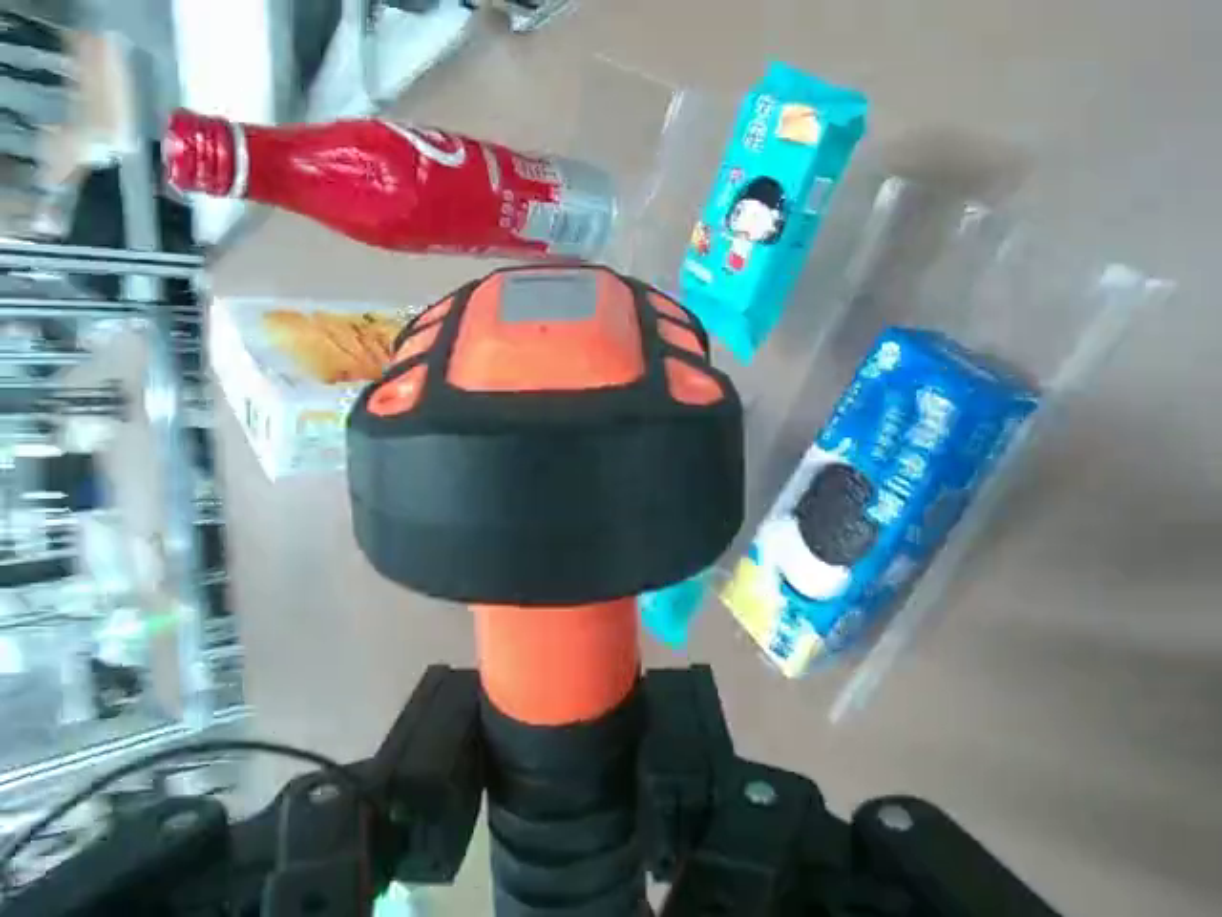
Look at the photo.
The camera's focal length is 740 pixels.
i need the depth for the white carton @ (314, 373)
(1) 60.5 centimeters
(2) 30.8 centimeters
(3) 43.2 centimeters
2

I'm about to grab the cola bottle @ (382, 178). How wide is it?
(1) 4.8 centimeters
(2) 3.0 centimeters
1

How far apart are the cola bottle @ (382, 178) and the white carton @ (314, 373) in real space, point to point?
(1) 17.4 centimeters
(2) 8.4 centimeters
2

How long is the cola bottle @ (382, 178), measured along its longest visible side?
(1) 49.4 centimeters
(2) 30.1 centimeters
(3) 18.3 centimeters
3

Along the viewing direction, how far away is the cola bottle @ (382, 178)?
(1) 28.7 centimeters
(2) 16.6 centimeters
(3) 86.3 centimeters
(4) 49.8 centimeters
1

